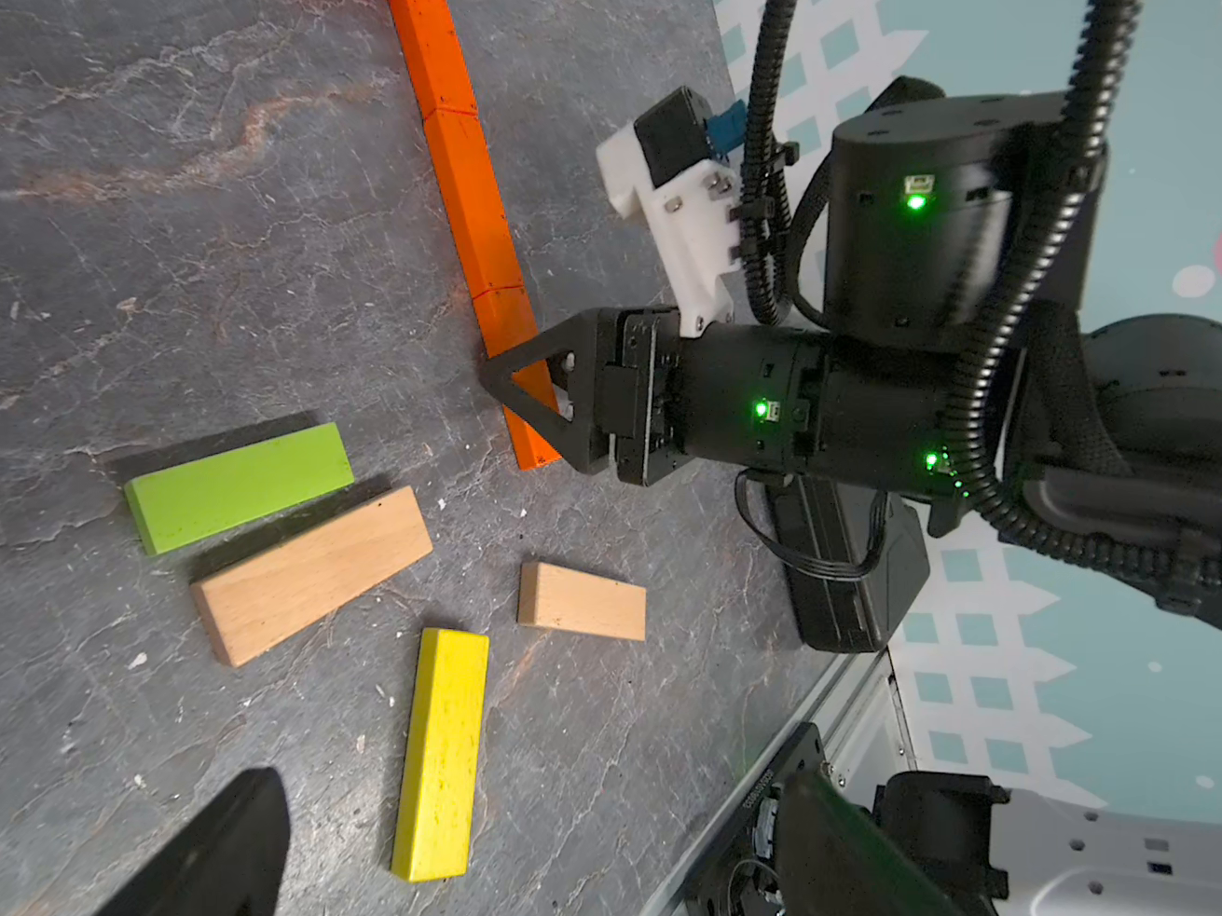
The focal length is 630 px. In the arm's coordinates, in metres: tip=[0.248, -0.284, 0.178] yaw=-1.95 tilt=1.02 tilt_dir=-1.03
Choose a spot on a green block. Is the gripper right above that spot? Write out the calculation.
Green block: pixel (199, 499)
Where the gripper would land: (183, 718)
Error right in the image ≈ -0.008 m (as if seen from straight overhead; perspective puts the point's pixel right of the landing spot)
Error up in the image ≈ 0.067 m
Image right, in the arm's axes = (cos(yaw), sin(yaw)) = (cos(-1.95), sin(-1.95)) = (-0.370, -0.929)
Image up, in the arm's axes = (-sin(yaw), cos(yaw)) = (0.929, -0.370)
Move = error right × image right + error up × image up = -0.008 × (-0.370, -0.929) + 0.067 × (0.929, -0.370) = (0.065, -0.017) m
New position = tip + move = (0.248, -0.284) + (0.065, -0.017) = (0.313, -0.301) m
Length of the move = √(0.065² + (-0.017)²) = 0.067 m
Lined up (within 0.02 m)? 0.067 ≥ 0.02, so no
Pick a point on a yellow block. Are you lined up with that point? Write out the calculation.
Yellow block: pixel (454, 653)
Where the gripper would land: (183, 718)
Error right in the image ≈ 0.102 m
Error up in the image ≈ 0.018 m
Image right, in the arm's axes = (cos(yaw), sin(yaw)) = (cos(-1.95), sin(-1.95)) = (-0.370, -0.929)
Image up, in the arm's axes = (-sin(yaw), cos(yaw)) = (0.929, -0.370)
Move = error right × image right + error up × image up = 0.102 × (-0.370, -0.929) + 0.018 × (0.929, -0.370) = (-0.021, -0.101) m
New position = tip + move = (0.248, -0.284) + (-0.021, -0.101) = (0.227, -0.385) m
Length of the move = √((-0.021)² + (-0.101)²) = 0.103 m
Lined up (within 0.02 m)? 0.103 ≥ 0.02, so no
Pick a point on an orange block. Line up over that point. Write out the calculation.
Orange block: pixel (454, 129)
Where the gripper would land: (183, 718)
Error right in the image ≈ 0.089 m
Error up in the image ≈ 0.261 m
Image right, in the arm's axes = (cos(yaw), sin(yaw)) = (cos(-1.95), sin(-1.95)) = (-0.370, -0.929)
Image up, in the arm's axes = (-sin(yaw), cos(yaw)) = (0.929, -0.370)
Move = error right × image right + error up × image up = 0.089 × (-0.370, -0.929) + 0.261 × (0.929, -0.370) = (0.210, -0.179) m
New position = tip + move = (0.248, -0.284) + (0.210, -0.179) = (0.458, -0.463) m
Length of the move = √(0.210² + (-0.179)²) = 0.276 m
Lined up to begin with (within 0.02 m)? 0.276 ≥ 0.02, so no
